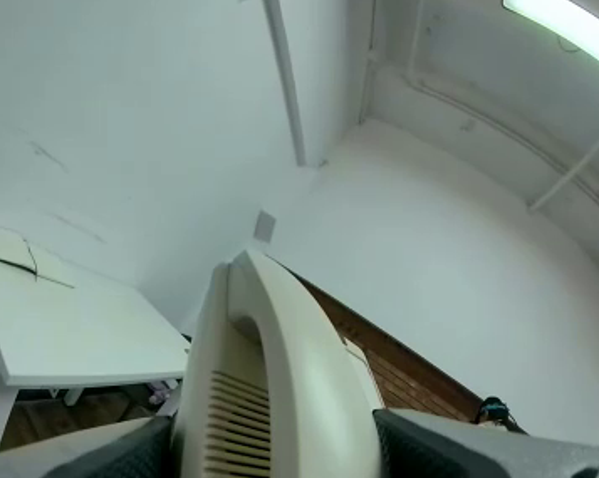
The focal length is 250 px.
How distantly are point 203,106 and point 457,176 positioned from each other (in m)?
2.167

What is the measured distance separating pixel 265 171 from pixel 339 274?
0.917 metres

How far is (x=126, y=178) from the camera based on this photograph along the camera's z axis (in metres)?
0.903

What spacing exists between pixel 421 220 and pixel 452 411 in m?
1.522

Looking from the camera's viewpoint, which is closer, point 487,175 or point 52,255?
point 52,255

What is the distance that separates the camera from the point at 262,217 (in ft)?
6.409

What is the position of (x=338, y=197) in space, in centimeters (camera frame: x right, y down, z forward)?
(32.5, -35.7, 218.1)

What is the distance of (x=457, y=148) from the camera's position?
2.212m

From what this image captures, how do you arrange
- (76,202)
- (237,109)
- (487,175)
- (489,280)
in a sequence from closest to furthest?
1. (76,202)
2. (237,109)
3. (489,280)
4. (487,175)

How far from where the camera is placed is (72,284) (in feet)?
2.091

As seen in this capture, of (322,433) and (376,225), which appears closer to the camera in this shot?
(322,433)

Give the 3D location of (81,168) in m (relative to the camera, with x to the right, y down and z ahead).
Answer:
(-0.750, -0.288, 0.719)

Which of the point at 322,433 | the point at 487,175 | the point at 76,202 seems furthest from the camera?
the point at 487,175

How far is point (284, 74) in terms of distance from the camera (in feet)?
4.619

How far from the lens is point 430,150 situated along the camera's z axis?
2.348m

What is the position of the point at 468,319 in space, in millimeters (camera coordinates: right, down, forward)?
(1306, 555, 1703)

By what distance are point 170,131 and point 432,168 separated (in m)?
2.155

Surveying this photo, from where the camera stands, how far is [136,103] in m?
0.808

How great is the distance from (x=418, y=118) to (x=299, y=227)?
4.985 ft

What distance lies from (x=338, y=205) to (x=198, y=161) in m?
1.242

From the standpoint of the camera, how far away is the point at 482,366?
1555 mm

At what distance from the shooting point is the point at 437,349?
64.47 inches

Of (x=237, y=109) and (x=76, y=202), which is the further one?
(x=237, y=109)
